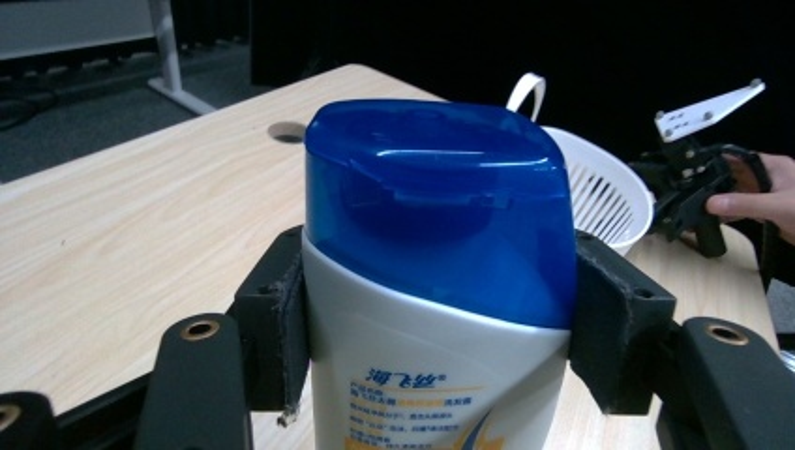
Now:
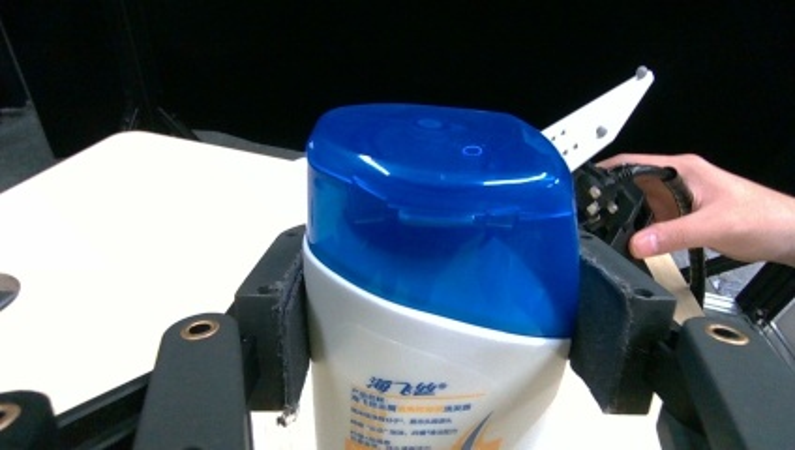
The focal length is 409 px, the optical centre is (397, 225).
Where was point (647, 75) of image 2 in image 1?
[760, 85]
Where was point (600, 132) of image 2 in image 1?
[707, 116]
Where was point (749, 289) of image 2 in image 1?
out of view
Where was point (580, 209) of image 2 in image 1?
[678, 173]
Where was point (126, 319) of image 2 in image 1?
hidden
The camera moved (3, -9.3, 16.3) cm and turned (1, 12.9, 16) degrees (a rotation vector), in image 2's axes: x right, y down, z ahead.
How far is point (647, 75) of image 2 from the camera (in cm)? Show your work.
In image 1: (760, 85)
Lens distortion: small
With the camera's turn undone = (760, 85) rotated by (-1, -12.9, -16) degrees = (579, 42)
Shift in x = 579 − 647 = -68 px
Pixels from centre = 579 − 397 = 182 px
Depth = (focal length × move right − pixels from centre × move ahead) / shift = (409 × 3 − 182 × 16.3) / (-68) = (1227 − 2966.6) / (-68) = -1739.6 / (-68) = 25.6 cm
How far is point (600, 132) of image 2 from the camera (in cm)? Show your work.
In image 1: (707, 116)
Lens distortion: small
With the camera's turn undone = (707, 116) rotated by (-1, -12.9, -16) degrees = (547, 77)
Shift in y = 77 − 132 = -55 px
Pixels from centre = 77 − 225 = -148 px
Depth = (focal length × move down − pixels from centre × move ahead) / shift = (409 × (-9.3) − (-148) × 16.3) / (-55) = (-3803.7 − (-2412.4)) / (-55) = -1391.3 / (-55) = 25.3 cm
